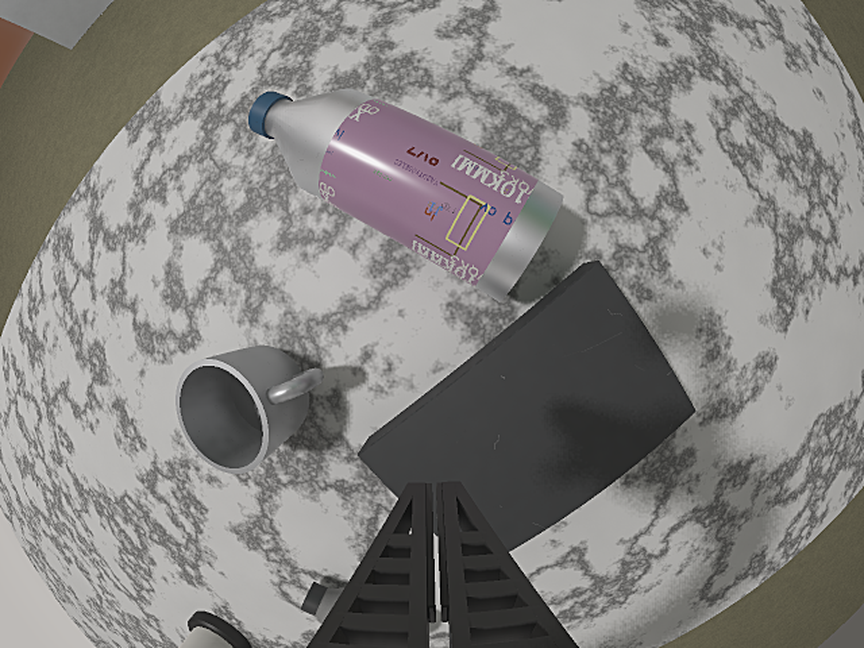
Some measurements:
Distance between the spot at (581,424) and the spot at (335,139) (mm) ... 203 millimetres
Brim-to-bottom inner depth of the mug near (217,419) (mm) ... 57 millimetres
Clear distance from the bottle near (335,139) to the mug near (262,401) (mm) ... 88 millimetres
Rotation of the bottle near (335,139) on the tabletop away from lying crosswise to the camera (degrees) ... 31°
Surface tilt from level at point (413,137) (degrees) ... 26°
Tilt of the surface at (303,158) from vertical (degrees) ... 54°
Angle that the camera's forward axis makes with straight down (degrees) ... 9°
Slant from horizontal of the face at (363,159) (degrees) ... 12°
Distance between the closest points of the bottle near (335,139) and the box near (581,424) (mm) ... 19 millimetres
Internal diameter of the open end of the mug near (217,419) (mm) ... 66 millimetres
